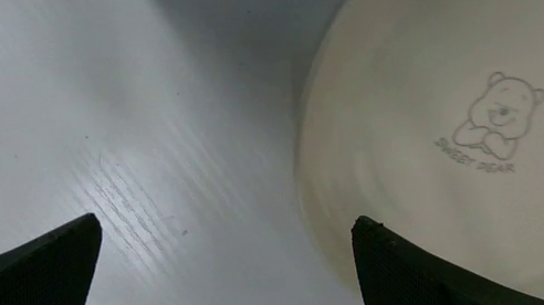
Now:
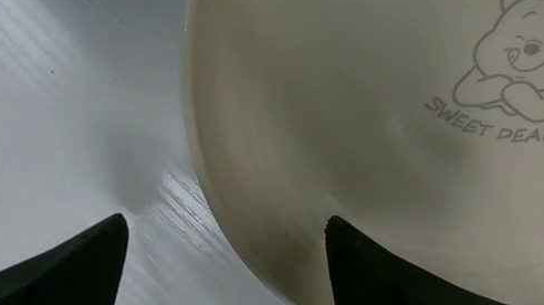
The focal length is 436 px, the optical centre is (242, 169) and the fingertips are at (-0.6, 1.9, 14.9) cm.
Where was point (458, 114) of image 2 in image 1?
[455, 150]
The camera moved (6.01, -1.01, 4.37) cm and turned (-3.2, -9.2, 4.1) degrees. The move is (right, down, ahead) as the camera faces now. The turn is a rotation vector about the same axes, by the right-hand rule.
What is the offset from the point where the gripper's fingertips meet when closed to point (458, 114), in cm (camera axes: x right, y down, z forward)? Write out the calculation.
Match in image 1: (455, 150)
Lens distortion: small
Without the rotation = (455, 150) rotated by (3.2, 9.2, -4.1) degrees = (548, 103)
Parallax in x = 548 - 458 = 90 px
Pixels from centre = 548 - 242 = 306 px
Depth = (focal length × move right - pixels from centre × move ahead) / parallax = (436 × 6.01 - 306 × 4.37) / 90 = (2620.36 - 1337.22) / 90 = 1283.14 / 90 = 14.3 cm
Right of the camera = (x - centre x) × depth / focal length = (458 - 242) × 14.3 / 436 = 7.1 cm
Down from the camera = (y - centre y) × depth / focal length = (114 - 169) × 14.3 / 436 = -1.8 cm
Offset = (right, down, depth) - fingertips = (7.1, -1.8, 14.3) - (-0.6, 1.9, 14.9) = (7.7, -3.7, -0.6) cm
Between the fingers? no
